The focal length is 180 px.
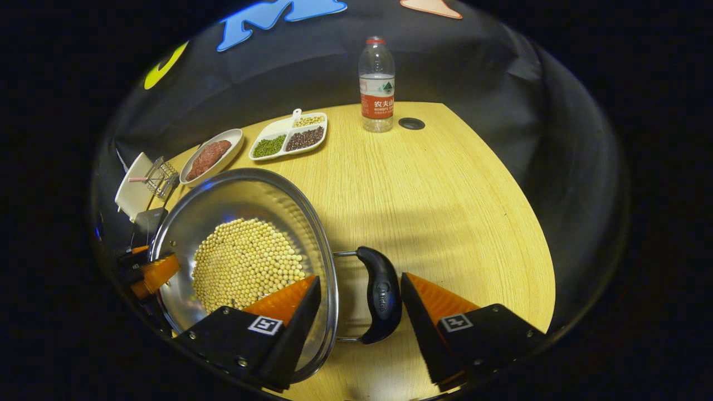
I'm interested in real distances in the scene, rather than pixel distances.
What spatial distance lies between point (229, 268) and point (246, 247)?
0.043m

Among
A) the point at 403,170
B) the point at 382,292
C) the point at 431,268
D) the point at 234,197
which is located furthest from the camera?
the point at 403,170

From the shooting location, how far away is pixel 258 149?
30.6cm

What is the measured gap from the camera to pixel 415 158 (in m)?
0.259

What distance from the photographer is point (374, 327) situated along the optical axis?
0.100 meters

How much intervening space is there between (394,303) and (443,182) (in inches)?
7.44

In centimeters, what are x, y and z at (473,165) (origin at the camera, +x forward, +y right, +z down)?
(24.0, 19.0, -7.3)

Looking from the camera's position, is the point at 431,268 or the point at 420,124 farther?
the point at 420,124

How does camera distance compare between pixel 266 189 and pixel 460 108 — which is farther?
pixel 460 108

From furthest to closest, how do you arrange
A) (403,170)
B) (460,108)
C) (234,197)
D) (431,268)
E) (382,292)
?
1. (460,108)
2. (403,170)
3. (234,197)
4. (431,268)
5. (382,292)

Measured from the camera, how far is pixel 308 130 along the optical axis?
32.5cm

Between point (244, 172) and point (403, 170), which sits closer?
point (244, 172)

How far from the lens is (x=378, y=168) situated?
0.251 meters

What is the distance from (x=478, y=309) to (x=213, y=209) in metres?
0.311

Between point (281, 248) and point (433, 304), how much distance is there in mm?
171

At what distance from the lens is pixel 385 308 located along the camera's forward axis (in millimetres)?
105

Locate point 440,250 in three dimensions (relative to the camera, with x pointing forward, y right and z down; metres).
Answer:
(0.170, 0.089, 0.055)

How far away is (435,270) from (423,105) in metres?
0.450

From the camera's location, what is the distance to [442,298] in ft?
0.307

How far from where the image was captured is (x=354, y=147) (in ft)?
0.944

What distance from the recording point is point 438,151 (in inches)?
10.47

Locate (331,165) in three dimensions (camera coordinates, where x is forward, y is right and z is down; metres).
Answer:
(0.266, -0.040, -0.068)

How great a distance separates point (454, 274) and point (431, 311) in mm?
91
